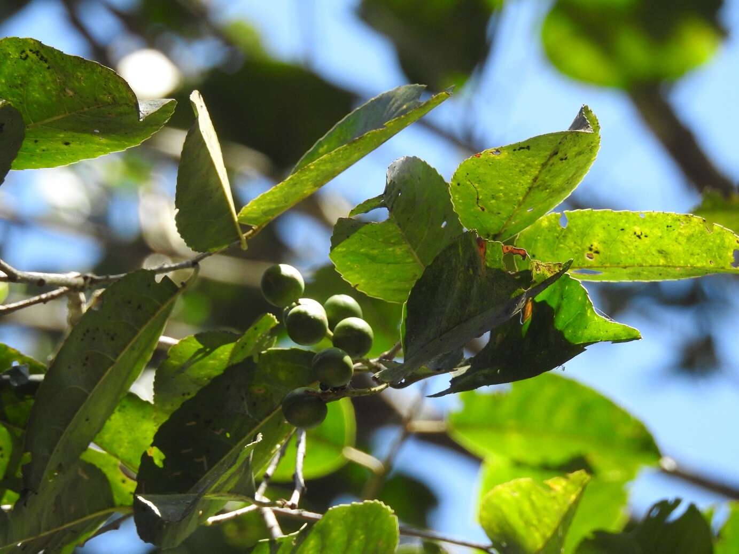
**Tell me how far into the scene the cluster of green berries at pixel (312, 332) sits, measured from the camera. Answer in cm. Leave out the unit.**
26.2

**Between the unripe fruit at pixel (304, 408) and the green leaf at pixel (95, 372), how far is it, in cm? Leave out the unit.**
4.9

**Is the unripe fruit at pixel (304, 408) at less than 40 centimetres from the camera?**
yep

